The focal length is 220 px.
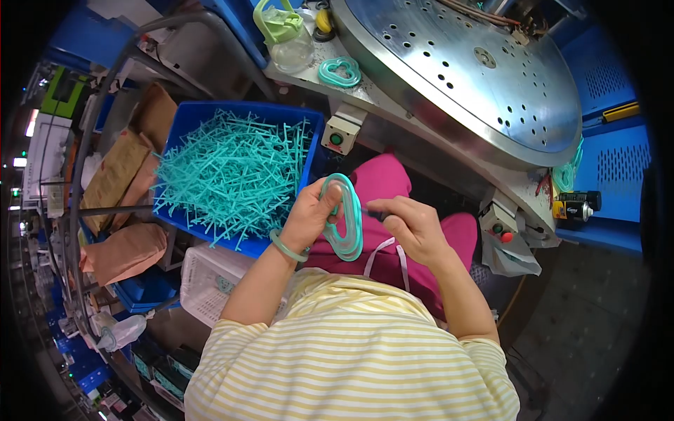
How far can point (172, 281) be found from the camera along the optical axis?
1.298 m

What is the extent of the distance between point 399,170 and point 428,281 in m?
0.293

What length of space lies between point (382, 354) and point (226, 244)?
662 millimetres

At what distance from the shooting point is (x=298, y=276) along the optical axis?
1.443ft

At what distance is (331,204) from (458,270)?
21.7 centimetres

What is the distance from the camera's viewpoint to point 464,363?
173 mm

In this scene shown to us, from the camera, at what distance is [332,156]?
1014mm

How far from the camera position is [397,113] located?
0.483 m

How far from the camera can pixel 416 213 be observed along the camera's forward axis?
27.7 cm

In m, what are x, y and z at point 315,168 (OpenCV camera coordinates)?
(-0.057, -0.215, 0.931)

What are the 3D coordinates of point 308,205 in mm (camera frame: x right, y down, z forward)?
(-29, -18, 317)

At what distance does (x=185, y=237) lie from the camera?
1.588 m

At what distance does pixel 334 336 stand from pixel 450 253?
8.06 inches

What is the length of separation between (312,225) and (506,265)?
2.939ft

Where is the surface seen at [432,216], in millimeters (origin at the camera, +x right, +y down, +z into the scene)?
(148, -2, 280)

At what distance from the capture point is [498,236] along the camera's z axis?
511 millimetres

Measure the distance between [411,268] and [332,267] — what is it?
0.181 metres

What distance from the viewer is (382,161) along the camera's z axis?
544 millimetres
